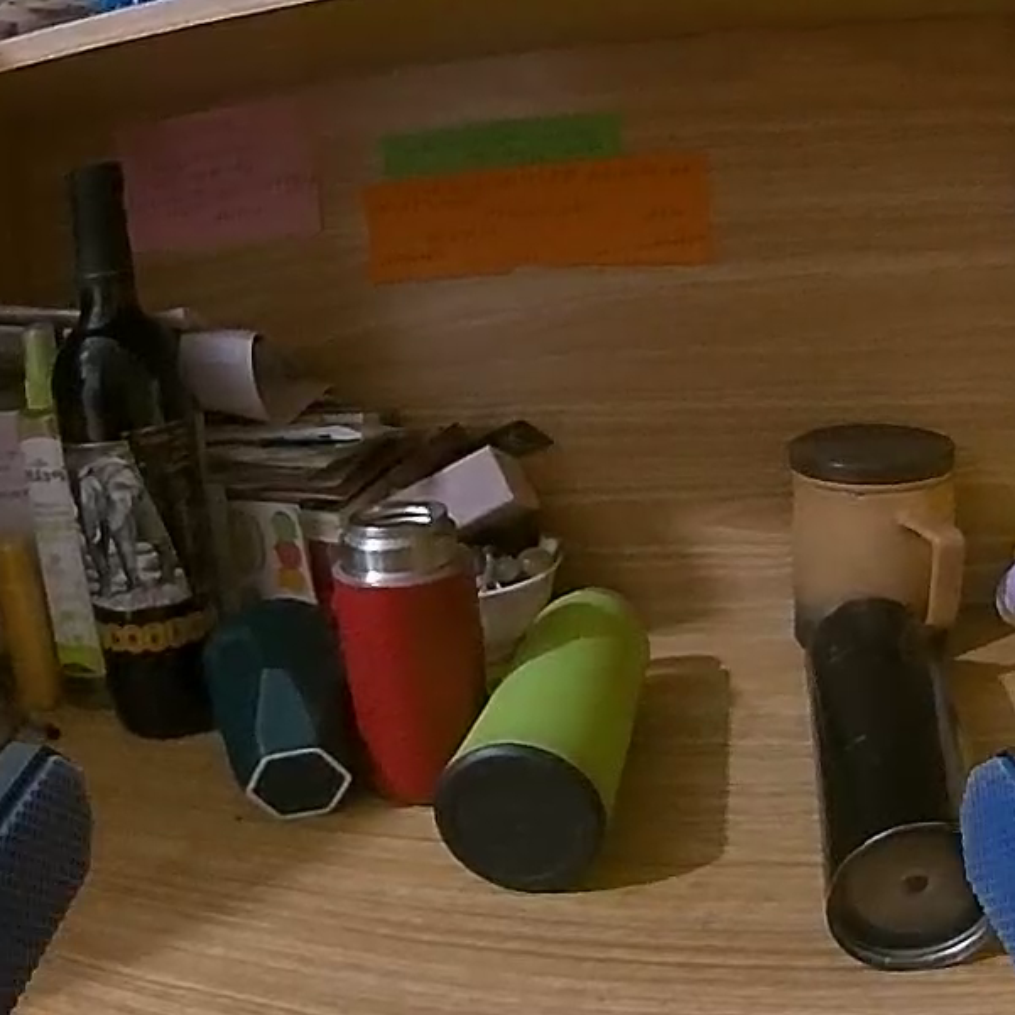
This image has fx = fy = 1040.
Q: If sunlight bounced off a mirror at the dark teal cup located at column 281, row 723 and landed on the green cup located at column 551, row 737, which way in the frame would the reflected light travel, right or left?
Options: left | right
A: right
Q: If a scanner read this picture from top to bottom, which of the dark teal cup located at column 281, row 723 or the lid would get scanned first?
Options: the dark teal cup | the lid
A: the lid
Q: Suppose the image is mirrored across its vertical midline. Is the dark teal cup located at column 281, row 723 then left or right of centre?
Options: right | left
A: right
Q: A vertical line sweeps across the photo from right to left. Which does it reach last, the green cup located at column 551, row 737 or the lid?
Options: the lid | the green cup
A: the green cup
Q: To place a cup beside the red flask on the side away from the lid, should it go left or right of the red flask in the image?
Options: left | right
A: left
